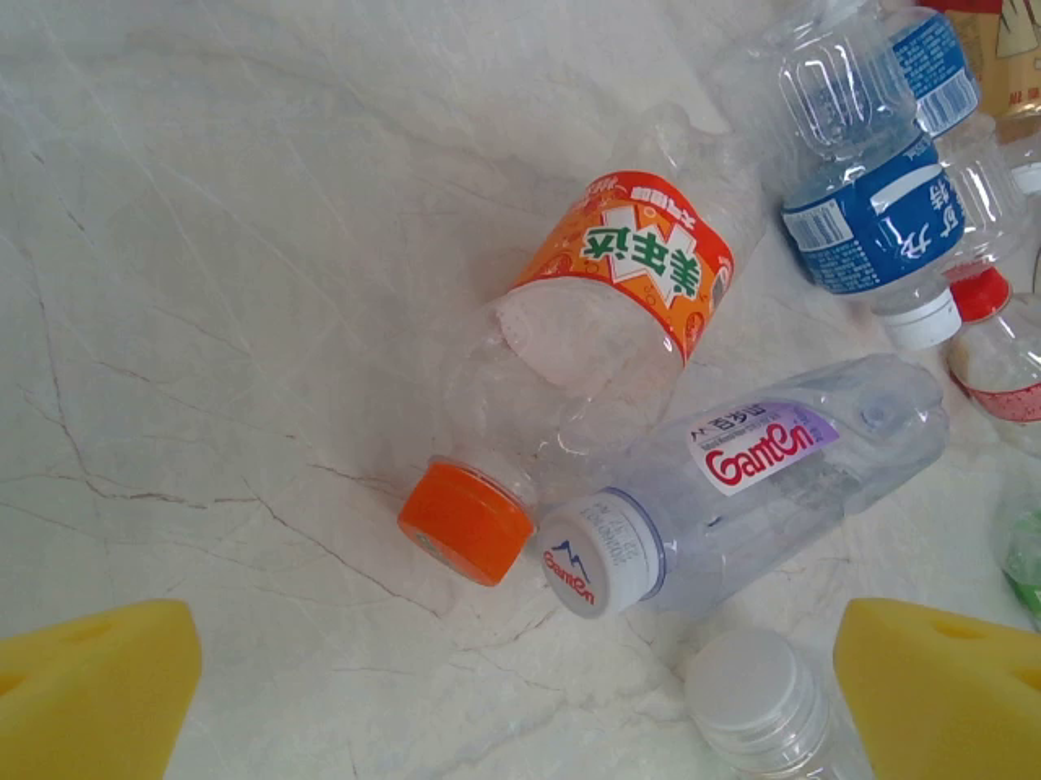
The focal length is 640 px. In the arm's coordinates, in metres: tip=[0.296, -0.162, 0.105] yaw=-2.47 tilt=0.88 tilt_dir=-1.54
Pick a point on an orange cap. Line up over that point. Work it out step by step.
Orange cap: pixel (457, 515)
Where the gripper would land: (316, 590)
Offset right in the image ≈ 0.019 m
Offset up in the image ≈ 0.018 m
Image right, in the arm's axes = (cos(yaw), sin(yaw)) = (cos(-2.47), sin(-2.47)) = (-0.783, -0.622)
Image up, in the arm's axes = (-sin(yaw), cos(yaw)) = (0.622, -0.783)
Move = offset right × image right + offset up × image up = 0.019 × (-0.783, -0.622) + 0.018 × (0.622, -0.783) = (-0.004, -0.026) m
Target = tip + move = (0.296, -0.162) + (-0.004, -0.026) = (0.292, -0.188) m
Length of the move = √((-0.004)² + (-0.026)²) = 0.026 m
Lined up to begin with (within 0.02 m)? 0.026 ≥ 0.02, so no
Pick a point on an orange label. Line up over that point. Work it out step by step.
Orange label: pixel (635, 236)
Where the gripper would land: (316, 590)
Offset right in the image ≈ 0.058 m
Offset up in the image ≈ 0.088 m
Image right, in the arm's axes = (cos(yaw), sin(yaw)) = (cos(-2.47), sin(-2.47)) = (-0.783, -0.622)
Image up, in the arm's axes = (-sin(yaw), cos(yaw)) = (0.622, -0.783)
Move = offset right × image right + offset up × image up = 0.058 × (-0.783, -0.622) + 0.088 × (0.622, -0.783) = (0.009, -0.105) m
Target = tip + move = (0.296, -0.162) + (0.009, -0.105) = (0.305, -0.267) m
Length of the move = √(0.009² + (-0.105)²) = 0.105 m
Lined up to begin with (within 0.02 m)? 0.105 ≥ 0.02, so no
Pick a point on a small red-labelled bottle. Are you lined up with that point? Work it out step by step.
Small red-labelled bottle: pixel (996, 350)
Where the gripper would land: (316, 590)
Offset right in the image ≈ 0.350 m
Offset up in the image ≈ 0.106 m
Image right, in the arm's axes = (cos(yaw), sin(yaw)) = (cos(-2.47), sin(-2.47)) = (-0.783, -0.622)
Image up, in the arm's axes = (-sin(yaw), cos(yaw)) = (0.622, -0.783)
Move = offset right × image right + offset up × image up = 0.350 × (-0.783, -0.622) + 0.106 × (0.622, -0.783) = (-0.208, -0.301) m
Target = tip + move = (0.296, -0.162) + (-0.208, -0.301) = (0.088, -0.463) m
Length of the move = √((-0.208)² + (-0.301)²) = 0.366 m
Lined up (within 0.02 m)? 0.366 ≥ 0.02, so no
